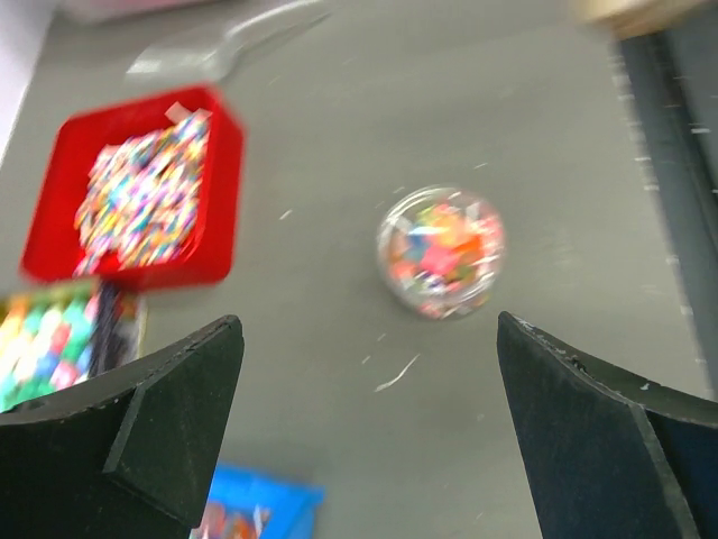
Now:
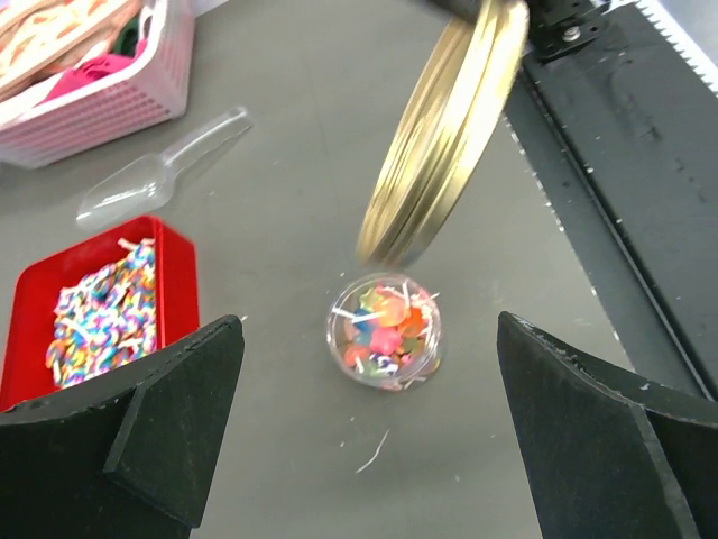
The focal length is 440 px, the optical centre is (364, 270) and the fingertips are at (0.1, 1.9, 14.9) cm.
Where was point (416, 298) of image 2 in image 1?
[481, 224]
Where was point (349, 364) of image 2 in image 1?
[393, 278]
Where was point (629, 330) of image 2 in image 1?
[701, 308]
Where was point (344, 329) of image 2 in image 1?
[395, 242]
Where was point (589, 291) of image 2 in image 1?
[664, 260]
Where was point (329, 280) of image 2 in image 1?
[384, 191]
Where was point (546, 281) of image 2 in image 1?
[621, 239]
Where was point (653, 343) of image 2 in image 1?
out of view
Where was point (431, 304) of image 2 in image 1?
[496, 235]
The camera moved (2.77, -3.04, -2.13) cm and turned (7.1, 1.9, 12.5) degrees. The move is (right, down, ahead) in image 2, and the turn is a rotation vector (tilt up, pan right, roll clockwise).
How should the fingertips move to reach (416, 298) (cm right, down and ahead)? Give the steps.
Match in image 1: (481, 224)
Lens distortion: small
Corrected for the turn = (481, 224) rotated by (-7.1, -1.9, -12.5) degrees = (458, 256)
Shift in x = 458 − 416 = 42 px
Pixels from centre = 458 − 364 = 94 px
Depth = (focal length × move right − pixels from centre × move ahead) / shift = (440 × 2.77 − 94 × (-2.13)) / 42 = (1218.8 − (-200.22)) / 42 = 1419.02 / 42 = 33.8 cm
Right of the camera = (x − centre x) × depth / focal length = (416 − 364) × 33.8 / 440 = 4.0 cm
Down from the camera = (y − centre y) × depth / focal length = (298 − 270) × 33.8 / 440 = 2.2 cm
From the fingertips = (right, down, depth) − fingertips = (4.0, 2.2, 33.8) − (0.1, 1.9, 14.9) = (3.9, 0.3, 18.9) cm
Between the fingers? no
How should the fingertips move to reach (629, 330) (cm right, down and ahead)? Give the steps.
Match in image 1: (701, 308)
Lens distortion: small
Corrected for the turn = (701, 308) rotated by (-7.1, -1.9, -12.5) degrees = (687, 290)
Shift in x = 687 − 629 = 58 px
Pixels from centre = 687 − 364 = 323 px
Depth = (focal length × move right − pixels from centre × move ahead) / shift = (440 × 2.77 − 323 × (-2.13)) / 58 = (1218.8 − (-687.99)) / 58 = 1906.79 / 58 = 32.9 cm
Right of the camera ≈ 20.1 cm
Down from the camera ≈ 4.6 cm
From the fingertips = (right, down, depth) − fingertips = (20.1, 4.6, 32.9) − (0.1, 1.9, 14.9) = (20.0, 2.7, 18.0) cm
Between the fingers? no
